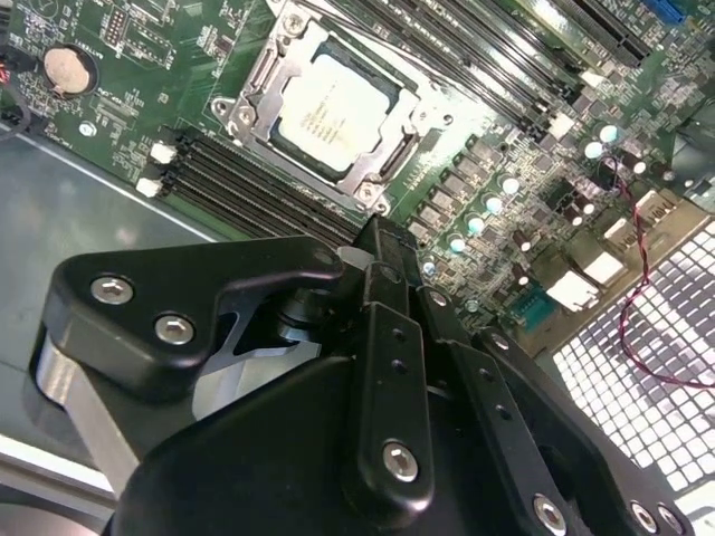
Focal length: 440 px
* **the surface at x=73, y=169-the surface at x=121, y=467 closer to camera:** The surface at x=121, y=467.
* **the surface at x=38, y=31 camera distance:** 20 centimeters.
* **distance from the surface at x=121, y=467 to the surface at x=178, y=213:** 20 centimeters.
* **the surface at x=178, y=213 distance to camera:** 24 centimeters.
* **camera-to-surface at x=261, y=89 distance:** 21 centimeters.
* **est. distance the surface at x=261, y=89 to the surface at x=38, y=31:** 11 centimeters.
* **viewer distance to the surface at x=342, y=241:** 25 centimeters.
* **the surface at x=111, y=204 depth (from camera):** 22 centimeters.
